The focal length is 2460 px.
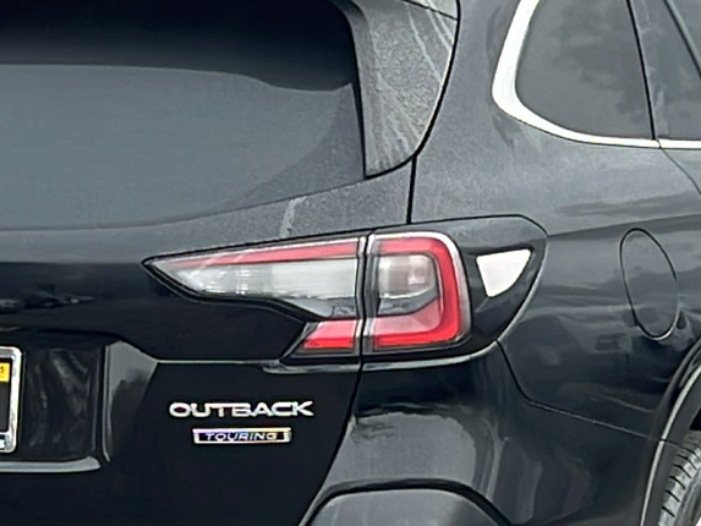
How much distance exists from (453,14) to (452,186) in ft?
1.24

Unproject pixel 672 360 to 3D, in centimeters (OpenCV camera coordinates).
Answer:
(56, 17, 426)

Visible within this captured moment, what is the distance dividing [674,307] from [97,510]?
1103 mm

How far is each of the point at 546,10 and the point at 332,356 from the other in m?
0.95

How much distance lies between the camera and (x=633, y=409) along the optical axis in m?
4.14

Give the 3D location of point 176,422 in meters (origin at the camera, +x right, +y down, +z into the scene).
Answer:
(-0.27, 0.25, 3.83)

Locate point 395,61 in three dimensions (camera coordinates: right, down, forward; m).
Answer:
(0.07, -0.33, 4.01)

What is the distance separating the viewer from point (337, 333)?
378cm

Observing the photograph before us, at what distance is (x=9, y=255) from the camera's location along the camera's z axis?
3.89 meters

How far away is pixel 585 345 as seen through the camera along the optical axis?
404 cm

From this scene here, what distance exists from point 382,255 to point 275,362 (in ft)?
0.76

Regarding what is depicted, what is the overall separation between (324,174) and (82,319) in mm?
444

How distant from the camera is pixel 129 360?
3.85 meters

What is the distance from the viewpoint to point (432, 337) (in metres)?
3.79

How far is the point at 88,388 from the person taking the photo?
388 cm

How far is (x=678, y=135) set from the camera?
464cm

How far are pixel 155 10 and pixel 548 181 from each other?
2.35ft

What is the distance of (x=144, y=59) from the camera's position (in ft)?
13.4
